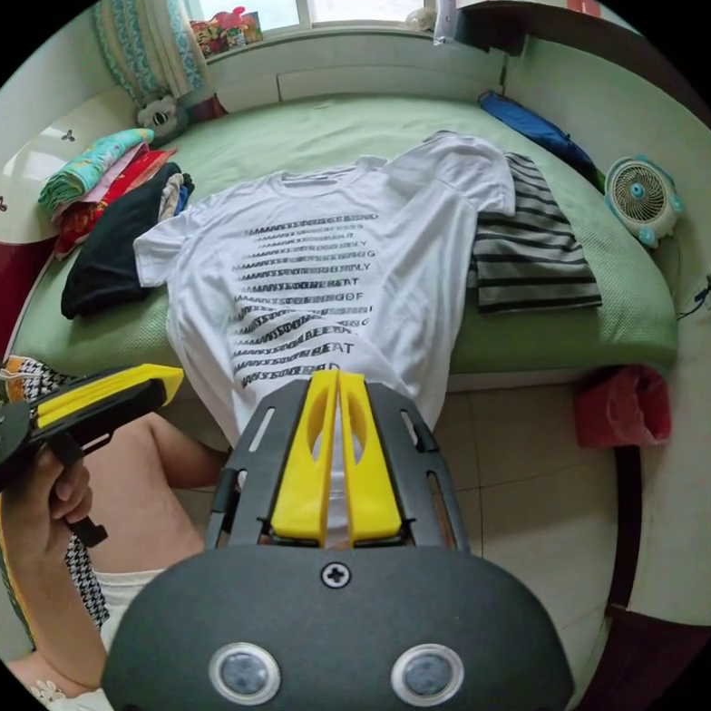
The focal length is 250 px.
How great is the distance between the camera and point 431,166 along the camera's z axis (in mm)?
405

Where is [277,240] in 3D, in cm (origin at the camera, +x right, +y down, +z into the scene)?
(-14.2, -21.6, 43.8)

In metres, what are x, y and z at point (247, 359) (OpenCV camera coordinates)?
(-0.144, 0.003, 0.320)

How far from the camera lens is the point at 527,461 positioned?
0.697 metres

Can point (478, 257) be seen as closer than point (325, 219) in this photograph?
Yes

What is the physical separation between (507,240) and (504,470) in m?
0.691

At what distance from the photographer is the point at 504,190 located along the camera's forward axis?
0.345m

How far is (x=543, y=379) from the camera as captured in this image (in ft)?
2.474

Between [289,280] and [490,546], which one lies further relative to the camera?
[490,546]

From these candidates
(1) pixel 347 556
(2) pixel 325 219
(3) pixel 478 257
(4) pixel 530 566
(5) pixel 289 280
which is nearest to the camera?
(1) pixel 347 556

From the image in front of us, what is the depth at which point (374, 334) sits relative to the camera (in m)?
0.332

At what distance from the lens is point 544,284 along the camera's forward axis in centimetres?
33.7

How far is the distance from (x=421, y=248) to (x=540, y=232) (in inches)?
9.23

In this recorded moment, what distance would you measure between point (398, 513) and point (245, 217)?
0.593 metres

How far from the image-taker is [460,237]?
0.347 metres

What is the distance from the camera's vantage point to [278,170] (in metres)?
0.554

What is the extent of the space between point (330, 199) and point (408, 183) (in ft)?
0.520

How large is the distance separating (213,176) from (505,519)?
54.74 inches

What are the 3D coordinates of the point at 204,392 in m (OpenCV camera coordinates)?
(-0.271, 0.061, 0.404)

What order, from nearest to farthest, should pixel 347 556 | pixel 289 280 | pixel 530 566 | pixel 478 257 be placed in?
pixel 347 556
pixel 478 257
pixel 289 280
pixel 530 566

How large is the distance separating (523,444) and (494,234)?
710 millimetres

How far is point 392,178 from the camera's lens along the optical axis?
0.466 meters

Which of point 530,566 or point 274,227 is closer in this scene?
point 274,227
